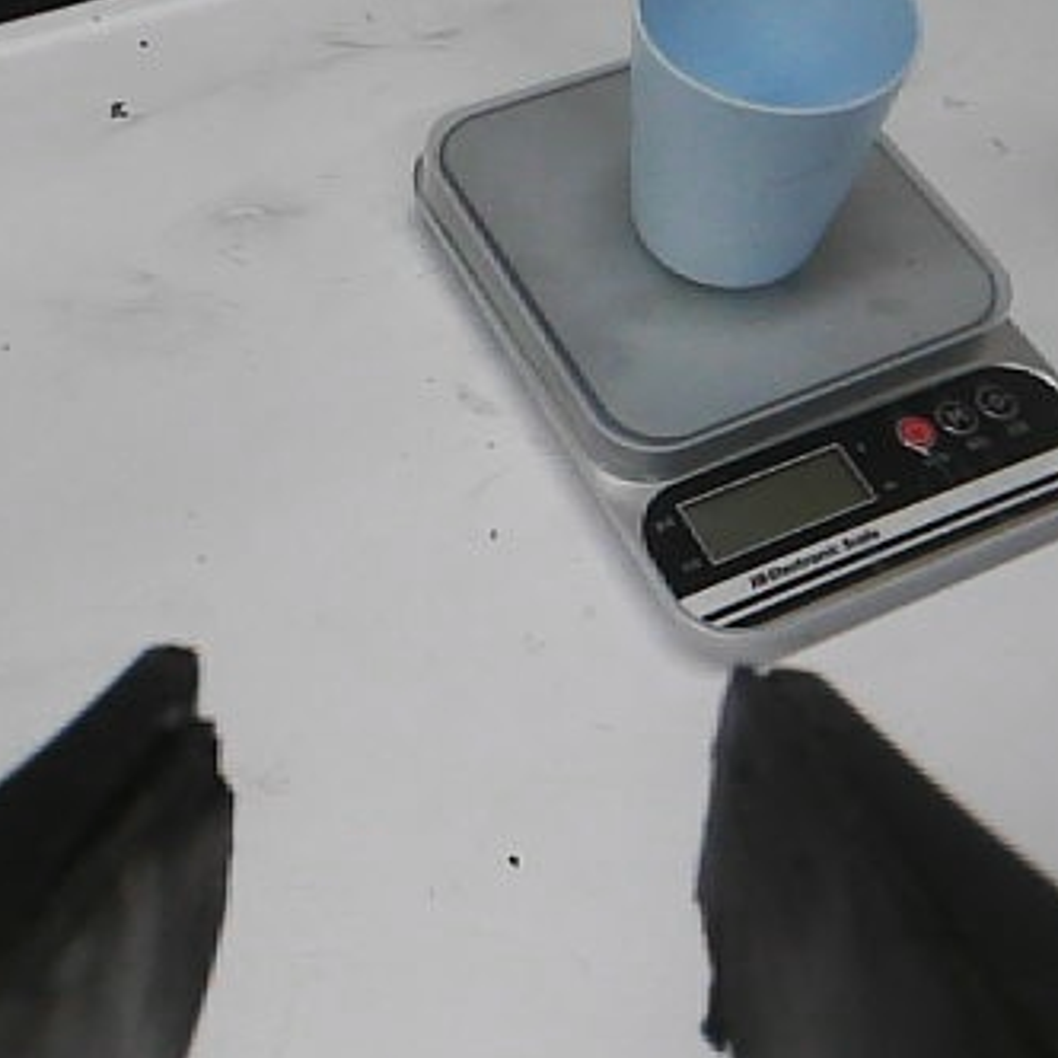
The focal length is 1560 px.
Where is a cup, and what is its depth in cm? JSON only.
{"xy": [772, 30], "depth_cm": 45.0}
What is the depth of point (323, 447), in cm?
46.6
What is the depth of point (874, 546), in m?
0.431
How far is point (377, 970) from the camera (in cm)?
37.5
